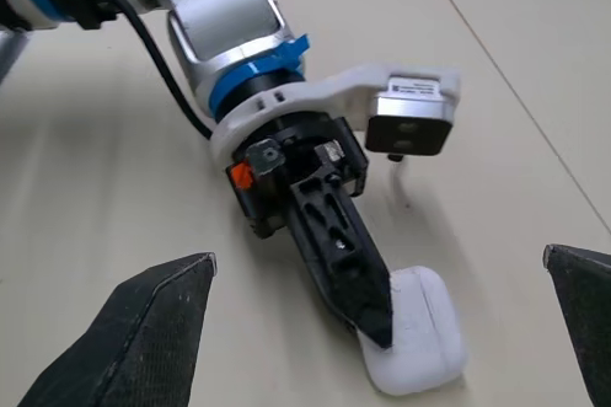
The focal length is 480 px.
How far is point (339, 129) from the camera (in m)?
0.224
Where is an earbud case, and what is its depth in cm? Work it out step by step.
Pixel: (414, 344)
Opposite edges: (393, 272), (424, 391)
Size in the image = √((424 − 393)² + (391 − 272)²) = 123 px
Actual size ≈ 5.4 cm
Depth = focal length × actual size / size in the image = 480 × 5.4 / 123 = 21.1 cm
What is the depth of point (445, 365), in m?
0.209
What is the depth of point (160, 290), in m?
0.078
